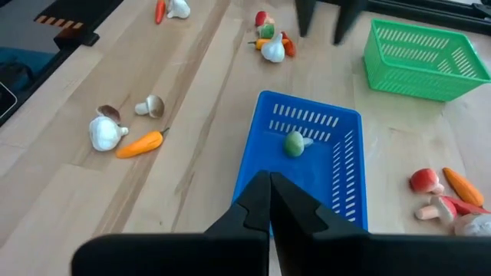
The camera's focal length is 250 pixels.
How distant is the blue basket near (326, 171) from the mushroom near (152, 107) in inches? 8.5 inches.
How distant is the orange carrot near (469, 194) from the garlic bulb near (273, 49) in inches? 12.1 inches.
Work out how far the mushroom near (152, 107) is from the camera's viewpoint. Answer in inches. 11.6 inches.
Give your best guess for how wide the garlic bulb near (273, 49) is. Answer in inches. 1.4 inches.
